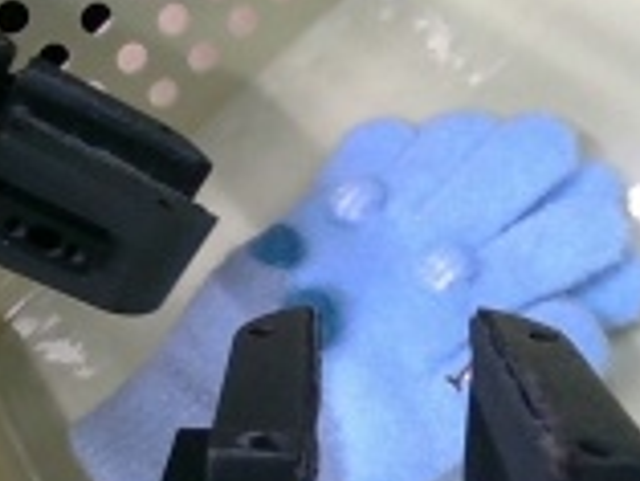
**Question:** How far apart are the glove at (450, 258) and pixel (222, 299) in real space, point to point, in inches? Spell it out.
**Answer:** two inches

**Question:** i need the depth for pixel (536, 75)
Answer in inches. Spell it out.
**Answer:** nine inches

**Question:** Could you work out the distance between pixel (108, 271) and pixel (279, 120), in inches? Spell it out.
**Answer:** five inches

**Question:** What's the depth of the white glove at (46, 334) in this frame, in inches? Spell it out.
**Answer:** not found

